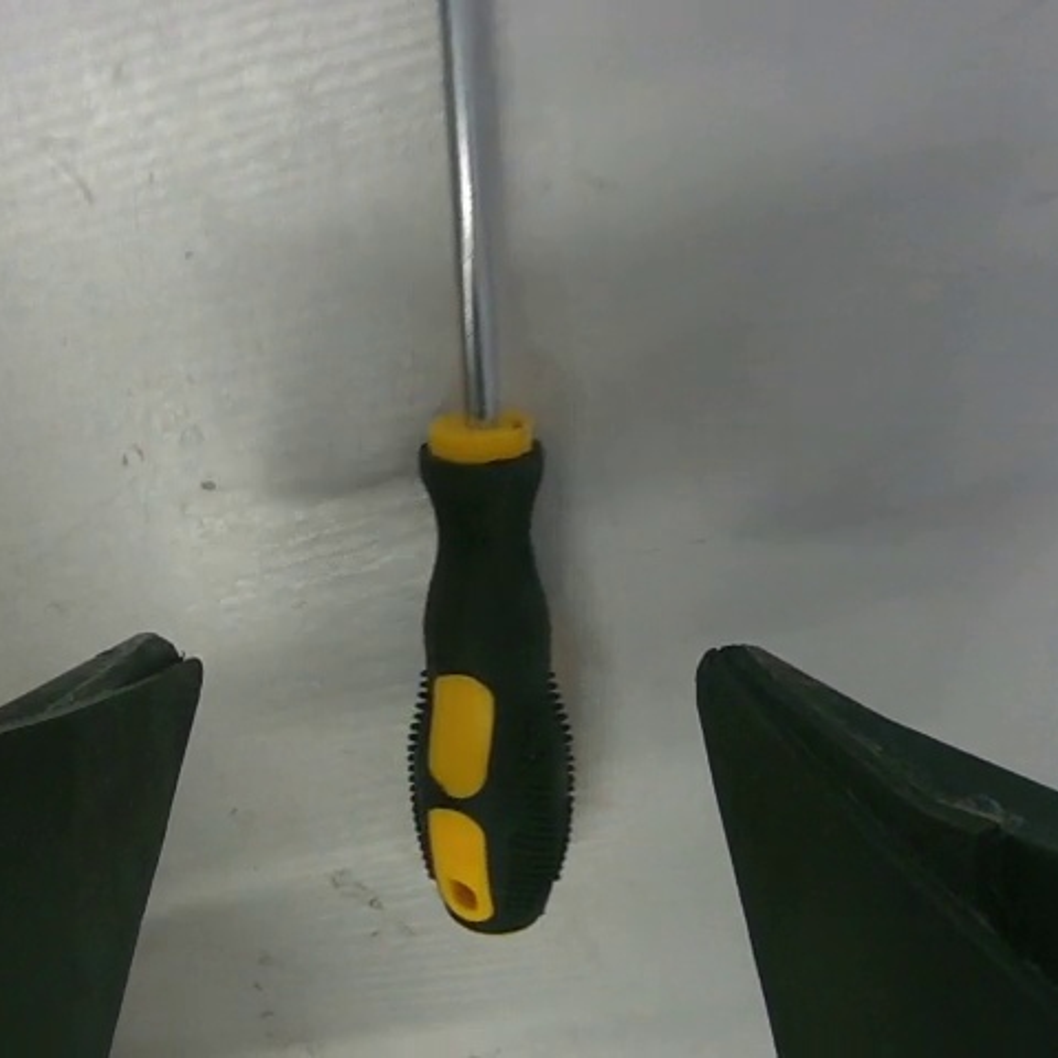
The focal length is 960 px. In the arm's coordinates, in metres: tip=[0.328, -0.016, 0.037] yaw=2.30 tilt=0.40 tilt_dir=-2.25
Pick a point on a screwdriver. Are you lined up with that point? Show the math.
Screwdriver: pixel (490, 739)
Where the gripper would land: (445, 607)
Error right in the image ≈ 0.008 m
Error up in the image ≈ -0.022 m
Image right, in the arm's axes = (cos(yaw), sin(yaw)) = (cos(2.30), sin(2.30)) = (-0.666, 0.746)
Image up, in the arm's axes = (-sin(yaw), cos(yaw)) = (-0.746, -0.666)
Move = error right × image right + error up × image up = 0.008 × (-0.666, 0.746) + (-0.022) × (-0.746, -0.666) = (0.011, 0.021) m
New position = tip + move = (0.328, -0.016) + (0.011, 0.021) = (0.339, 0.005) m
Distance to move = √(0.011² + 0.021²) = 0.024 m
Lined up (within 0.02 m)? 0.024 ≥ 0.02, so no
